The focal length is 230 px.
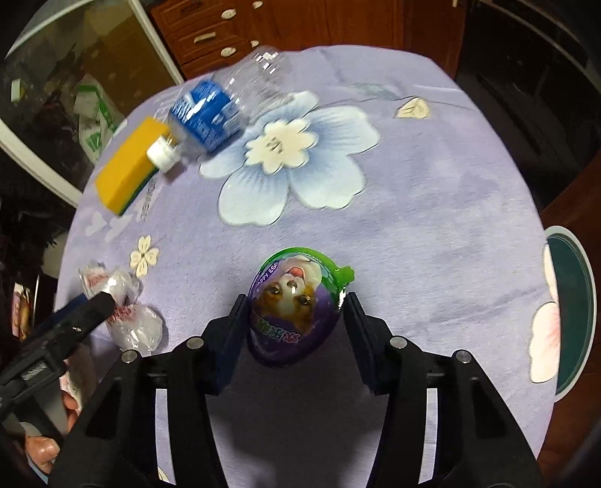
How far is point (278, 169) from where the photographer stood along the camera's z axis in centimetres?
18.0

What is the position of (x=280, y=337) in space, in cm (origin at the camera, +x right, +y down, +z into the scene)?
(-0.8, 4.5, 10.2)

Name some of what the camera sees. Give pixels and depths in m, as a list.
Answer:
- purple toy-egg package (294, 311): 0.102 m
- worktop (432, 225): 0.140 m

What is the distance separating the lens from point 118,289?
0.142m

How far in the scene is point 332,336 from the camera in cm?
12.7

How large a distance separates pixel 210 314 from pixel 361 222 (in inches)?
4.75

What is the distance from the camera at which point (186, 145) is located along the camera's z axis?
7.03 inches

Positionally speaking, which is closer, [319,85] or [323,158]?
[323,158]

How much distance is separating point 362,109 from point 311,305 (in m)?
0.190

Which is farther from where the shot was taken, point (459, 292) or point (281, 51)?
point (281, 51)

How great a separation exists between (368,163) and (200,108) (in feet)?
0.480

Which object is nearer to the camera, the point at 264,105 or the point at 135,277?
the point at 135,277

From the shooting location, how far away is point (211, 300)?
0.150 metres

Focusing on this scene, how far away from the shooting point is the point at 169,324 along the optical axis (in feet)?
0.484

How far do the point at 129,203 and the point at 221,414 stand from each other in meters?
0.230

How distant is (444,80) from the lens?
20.2 centimetres

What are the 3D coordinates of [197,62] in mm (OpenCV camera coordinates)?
(-545, -982, 885)

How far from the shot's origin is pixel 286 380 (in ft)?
0.397
